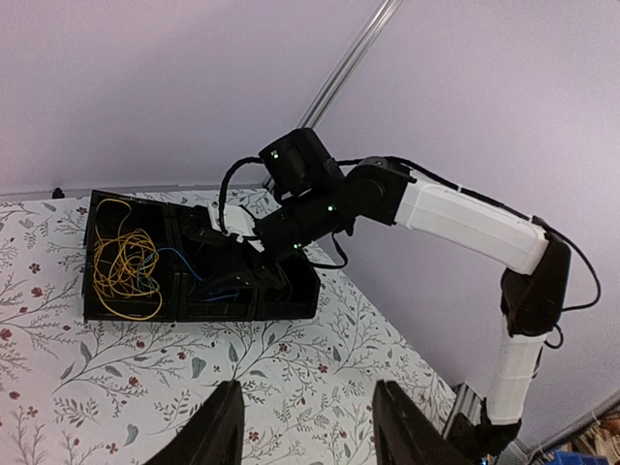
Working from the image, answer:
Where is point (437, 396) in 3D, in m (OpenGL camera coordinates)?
(0.270, -0.350, -0.590)

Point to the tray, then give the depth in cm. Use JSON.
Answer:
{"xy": [242, 307], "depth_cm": 45.7}

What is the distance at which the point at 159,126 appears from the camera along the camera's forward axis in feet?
1.785

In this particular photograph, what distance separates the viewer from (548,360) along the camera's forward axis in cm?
56.0

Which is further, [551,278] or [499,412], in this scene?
[499,412]

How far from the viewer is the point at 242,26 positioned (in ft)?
1.645

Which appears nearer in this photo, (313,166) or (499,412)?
(313,166)

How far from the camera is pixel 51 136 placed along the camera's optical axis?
0.396m

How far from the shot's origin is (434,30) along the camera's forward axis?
630 mm

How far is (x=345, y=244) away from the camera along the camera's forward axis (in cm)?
82.9

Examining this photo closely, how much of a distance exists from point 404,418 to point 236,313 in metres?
0.409

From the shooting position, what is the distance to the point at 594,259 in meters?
0.496

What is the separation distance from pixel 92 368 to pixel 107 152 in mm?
372

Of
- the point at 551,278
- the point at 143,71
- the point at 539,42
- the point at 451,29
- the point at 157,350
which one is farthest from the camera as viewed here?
the point at 451,29

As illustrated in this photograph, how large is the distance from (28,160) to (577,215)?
99.9 cm

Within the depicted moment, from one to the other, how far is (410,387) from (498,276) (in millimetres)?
297

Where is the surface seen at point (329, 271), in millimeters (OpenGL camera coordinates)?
(51, -98, -737)

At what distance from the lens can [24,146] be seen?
0.368 m
